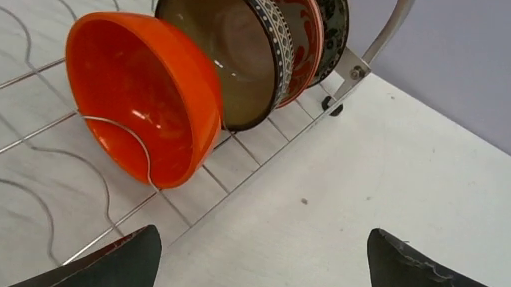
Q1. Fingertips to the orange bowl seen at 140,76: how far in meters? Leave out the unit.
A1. 0.169

